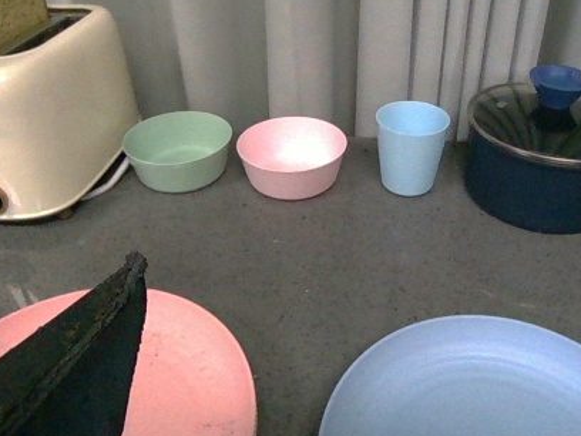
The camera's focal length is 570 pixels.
Which side of the gripper jaws is the light blue plate located at x=462, y=402 on in the image, right or left?
Right.
Which direction must the pink plate located at x=192, y=409 be moved, horizontally, to be centred in the photograph?
Right.
